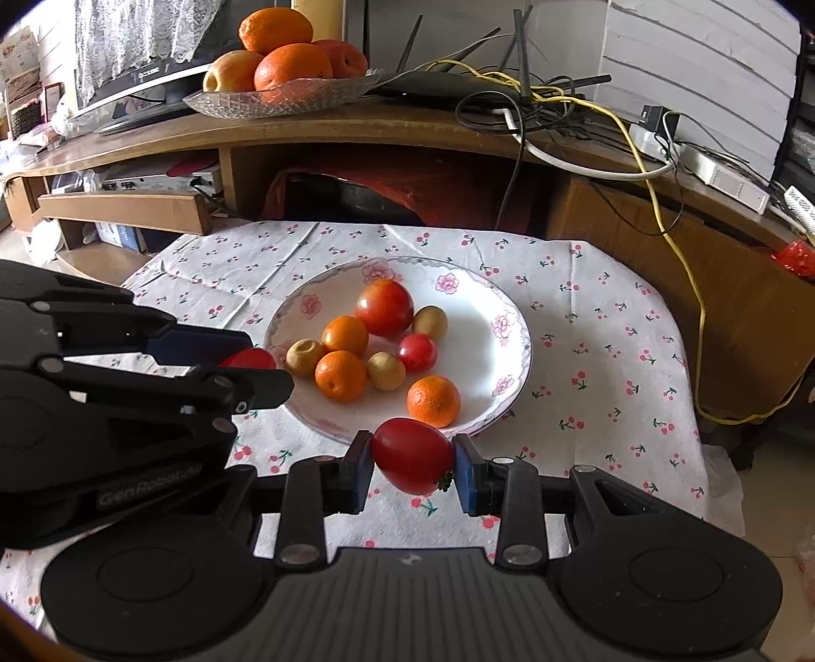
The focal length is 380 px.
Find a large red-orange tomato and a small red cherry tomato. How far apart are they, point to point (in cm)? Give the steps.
Large red-orange tomato: pixel (383, 307), depth ≈ 26.5 cm
Small red cherry tomato: pixel (416, 353), depth ≈ 25.1 cm
Difference across the image ≈ 3.9 cm
Depth difference = 26.5 - 25.1 = 1.4 cm
Total distance = √(difference across the image² + depth difference²) = √(3.9² + 1.4²) = 4.1 cm
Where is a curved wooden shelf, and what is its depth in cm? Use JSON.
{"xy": [357, 122], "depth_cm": 32.2}
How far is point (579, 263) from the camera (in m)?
0.34
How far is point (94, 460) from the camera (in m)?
0.06
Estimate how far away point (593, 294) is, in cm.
32.8
